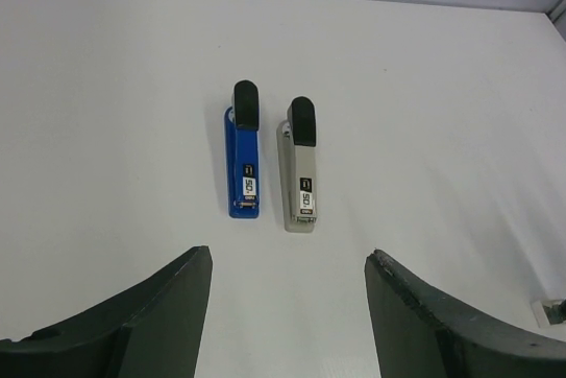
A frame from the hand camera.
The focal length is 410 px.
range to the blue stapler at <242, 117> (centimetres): 44
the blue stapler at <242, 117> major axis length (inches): 6
